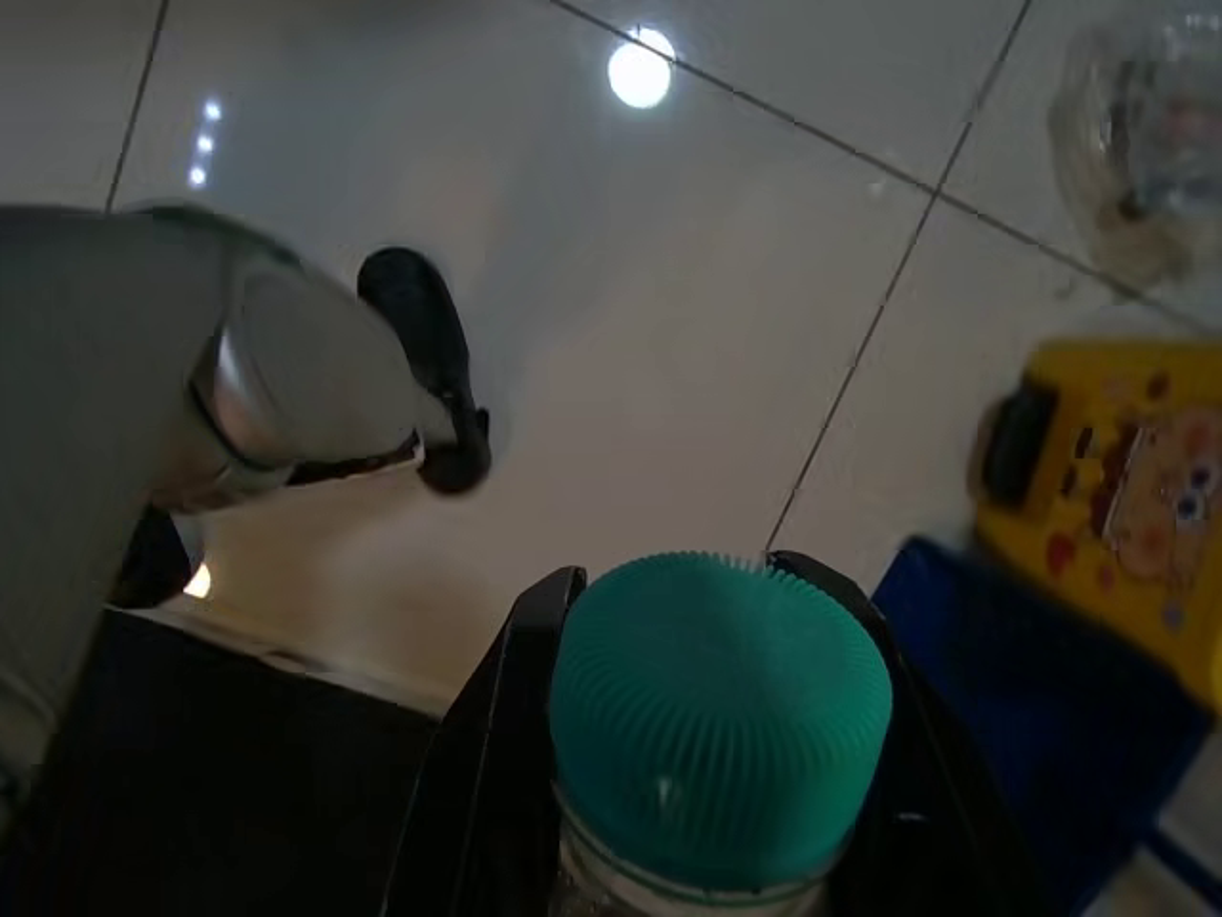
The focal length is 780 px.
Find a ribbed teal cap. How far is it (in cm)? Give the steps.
Position in the image: (722, 696)
Endpoints: (552, 683), (874, 764)
Size in pixels = sqrt((874 - 552)**2 + (764 - 683)**2) = 332 px
True size ~ 2.8 cm
Distance = focal length * true size / size in pixels = 780 * 2.8 / 332 = 6.6 cm
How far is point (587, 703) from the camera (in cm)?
6.6
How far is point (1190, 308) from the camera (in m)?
0.618
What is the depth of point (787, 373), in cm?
62.3
